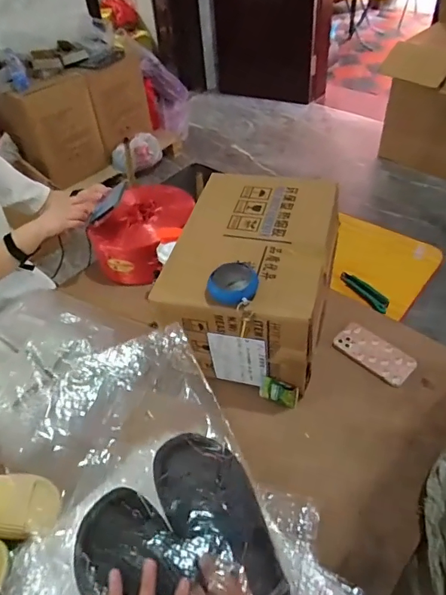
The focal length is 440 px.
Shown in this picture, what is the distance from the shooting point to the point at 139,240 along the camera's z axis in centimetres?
105.3

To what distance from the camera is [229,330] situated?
2.474 ft

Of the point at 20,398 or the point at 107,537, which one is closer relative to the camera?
the point at 107,537

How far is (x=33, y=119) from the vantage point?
207.0 cm

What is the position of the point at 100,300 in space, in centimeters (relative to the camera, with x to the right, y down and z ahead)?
(-31.5, 0.8, 113.8)

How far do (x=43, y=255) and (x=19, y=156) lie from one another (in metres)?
0.49

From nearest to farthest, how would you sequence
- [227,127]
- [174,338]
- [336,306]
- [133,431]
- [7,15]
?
[133,431]
[174,338]
[336,306]
[7,15]
[227,127]

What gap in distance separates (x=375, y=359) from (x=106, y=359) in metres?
0.53

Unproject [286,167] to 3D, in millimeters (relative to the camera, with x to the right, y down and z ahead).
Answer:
(326, -673, 2287)

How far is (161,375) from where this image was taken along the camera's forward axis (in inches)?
25.36

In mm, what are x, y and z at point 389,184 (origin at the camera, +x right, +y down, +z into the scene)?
(755, -511, 2005)

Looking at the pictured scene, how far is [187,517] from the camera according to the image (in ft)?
1.61

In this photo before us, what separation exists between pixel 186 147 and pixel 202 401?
2234mm

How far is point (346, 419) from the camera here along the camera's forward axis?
86.7cm

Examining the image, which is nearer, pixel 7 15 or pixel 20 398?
pixel 20 398

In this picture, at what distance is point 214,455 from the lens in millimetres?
550

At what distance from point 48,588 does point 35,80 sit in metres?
2.07

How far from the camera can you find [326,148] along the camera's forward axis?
246.0 cm

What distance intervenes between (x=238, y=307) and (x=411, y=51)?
1.82m

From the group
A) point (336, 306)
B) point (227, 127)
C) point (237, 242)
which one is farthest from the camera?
point (227, 127)

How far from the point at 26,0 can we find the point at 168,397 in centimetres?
226.5

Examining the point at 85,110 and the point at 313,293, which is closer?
the point at 313,293

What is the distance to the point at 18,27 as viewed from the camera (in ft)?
6.91
